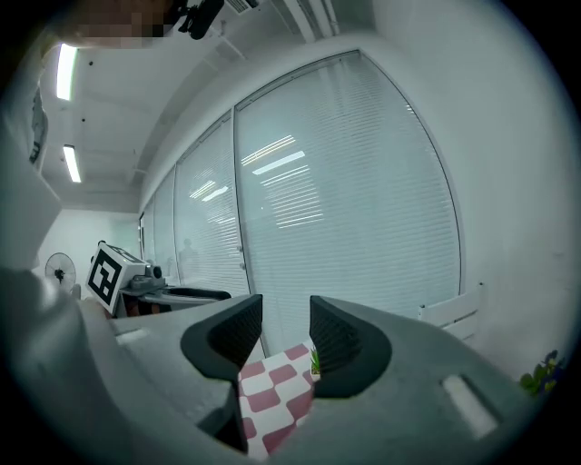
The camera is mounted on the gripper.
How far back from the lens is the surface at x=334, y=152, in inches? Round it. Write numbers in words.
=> twenty-four inches
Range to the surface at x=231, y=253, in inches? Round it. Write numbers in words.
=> thirty-five inches
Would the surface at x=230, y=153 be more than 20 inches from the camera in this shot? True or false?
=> true
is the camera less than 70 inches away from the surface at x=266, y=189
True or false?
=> true
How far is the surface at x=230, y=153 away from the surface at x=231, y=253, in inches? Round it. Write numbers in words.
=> thirty inches
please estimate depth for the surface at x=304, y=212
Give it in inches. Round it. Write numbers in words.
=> twenty-six inches
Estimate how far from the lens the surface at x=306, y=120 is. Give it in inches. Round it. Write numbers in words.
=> twenty-six inches
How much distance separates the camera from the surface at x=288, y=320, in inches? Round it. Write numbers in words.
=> twenty-eight inches
